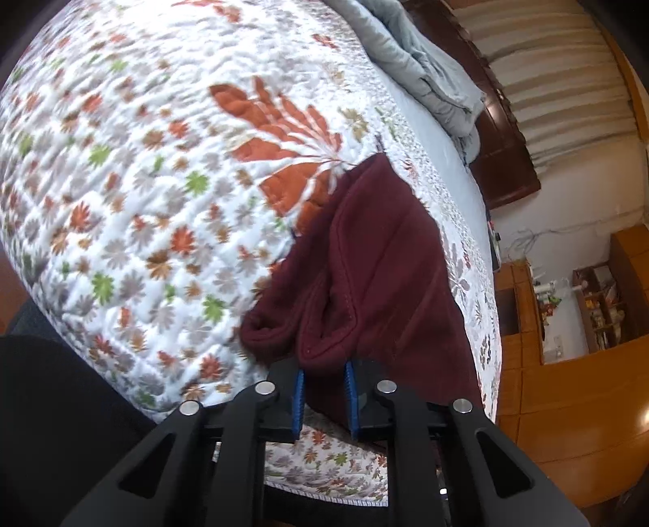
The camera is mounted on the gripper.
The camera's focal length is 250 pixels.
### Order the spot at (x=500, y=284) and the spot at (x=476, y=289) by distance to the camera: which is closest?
spot at (x=476, y=289)

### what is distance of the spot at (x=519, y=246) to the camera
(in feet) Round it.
6

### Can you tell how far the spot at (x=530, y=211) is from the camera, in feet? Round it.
5

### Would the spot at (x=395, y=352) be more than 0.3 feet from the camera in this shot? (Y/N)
Y

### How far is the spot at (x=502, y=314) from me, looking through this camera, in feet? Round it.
6

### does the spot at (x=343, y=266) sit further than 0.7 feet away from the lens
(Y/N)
N

